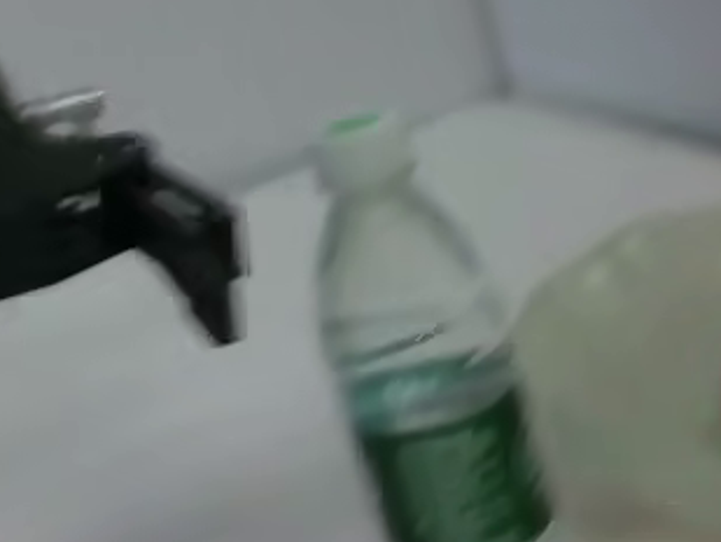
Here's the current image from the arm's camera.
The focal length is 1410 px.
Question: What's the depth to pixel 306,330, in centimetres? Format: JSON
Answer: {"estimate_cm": 72.5}

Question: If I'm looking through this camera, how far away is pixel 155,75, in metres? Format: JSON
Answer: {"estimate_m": 0.902}

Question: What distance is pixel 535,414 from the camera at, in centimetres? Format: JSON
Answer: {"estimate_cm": 51.0}

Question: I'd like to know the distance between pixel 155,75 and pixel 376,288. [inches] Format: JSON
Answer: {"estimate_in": 19.6}

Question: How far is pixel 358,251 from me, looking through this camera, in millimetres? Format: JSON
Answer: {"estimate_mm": 440}

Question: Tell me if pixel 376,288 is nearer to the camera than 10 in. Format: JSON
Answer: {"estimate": false}

